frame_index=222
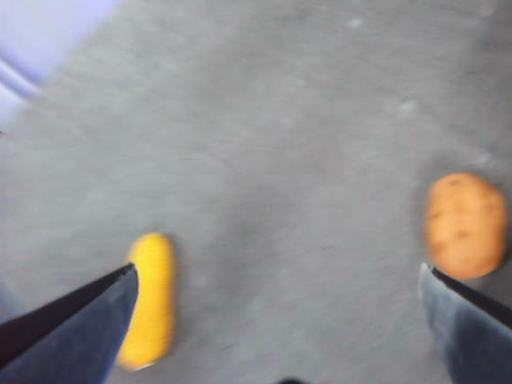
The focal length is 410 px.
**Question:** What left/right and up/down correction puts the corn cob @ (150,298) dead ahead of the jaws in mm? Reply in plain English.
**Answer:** Shift it 135 mm left and 172 mm down.

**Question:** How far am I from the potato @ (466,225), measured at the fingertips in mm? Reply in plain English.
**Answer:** My estimate: 246 mm.

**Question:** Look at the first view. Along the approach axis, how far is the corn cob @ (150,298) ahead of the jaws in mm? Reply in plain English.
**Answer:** The corn cob @ (150,298): 229 mm.

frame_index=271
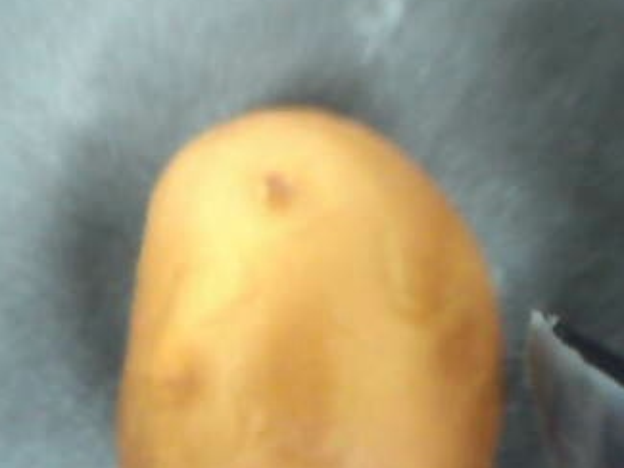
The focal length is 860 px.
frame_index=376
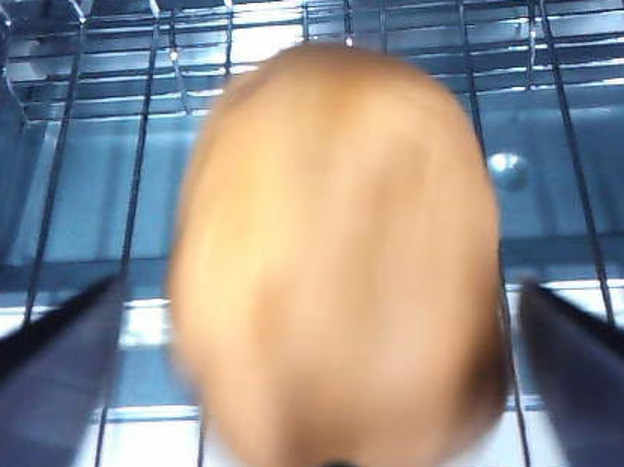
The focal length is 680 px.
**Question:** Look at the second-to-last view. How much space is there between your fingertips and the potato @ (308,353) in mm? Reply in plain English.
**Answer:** About 13 mm.

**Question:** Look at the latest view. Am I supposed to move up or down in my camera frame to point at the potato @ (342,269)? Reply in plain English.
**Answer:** Up in the wrist-cam view.

